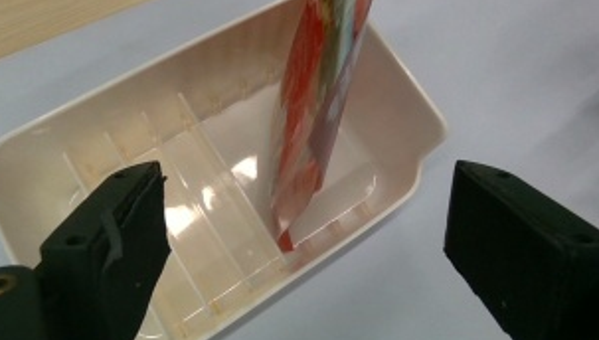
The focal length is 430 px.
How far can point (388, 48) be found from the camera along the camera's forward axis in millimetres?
262

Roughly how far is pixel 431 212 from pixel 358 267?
0.075 m

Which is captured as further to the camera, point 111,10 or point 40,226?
point 111,10

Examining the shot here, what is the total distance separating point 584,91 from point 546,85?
3.8 centimetres

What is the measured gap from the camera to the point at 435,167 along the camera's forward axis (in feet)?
1.170

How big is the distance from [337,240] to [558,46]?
0.938 ft

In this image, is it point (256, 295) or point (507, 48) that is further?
point (507, 48)

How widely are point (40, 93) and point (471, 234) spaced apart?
31.6cm

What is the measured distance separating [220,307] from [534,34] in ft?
1.211

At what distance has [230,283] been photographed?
0.978 feet

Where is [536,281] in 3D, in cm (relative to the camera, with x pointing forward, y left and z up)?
(7.7, -4.0, -1.9)

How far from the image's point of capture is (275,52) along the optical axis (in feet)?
0.991

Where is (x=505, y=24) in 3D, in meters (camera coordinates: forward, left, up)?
(0.407, -0.188, 0.134)

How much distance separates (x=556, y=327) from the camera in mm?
74

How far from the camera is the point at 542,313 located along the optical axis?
75 mm

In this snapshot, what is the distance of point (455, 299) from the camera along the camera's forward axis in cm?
33.4

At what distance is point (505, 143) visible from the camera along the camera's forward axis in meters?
0.376

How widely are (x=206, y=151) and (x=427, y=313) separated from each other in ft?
0.667

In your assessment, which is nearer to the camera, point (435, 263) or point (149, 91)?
point (149, 91)

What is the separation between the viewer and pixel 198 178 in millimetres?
311

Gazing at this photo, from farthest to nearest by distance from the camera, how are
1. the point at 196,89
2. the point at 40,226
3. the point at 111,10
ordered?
the point at 111,10 > the point at 196,89 > the point at 40,226

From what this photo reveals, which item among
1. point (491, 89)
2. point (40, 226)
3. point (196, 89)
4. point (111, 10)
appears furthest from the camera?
point (491, 89)

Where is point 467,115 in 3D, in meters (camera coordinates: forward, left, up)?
(0.375, -0.141, 0.046)
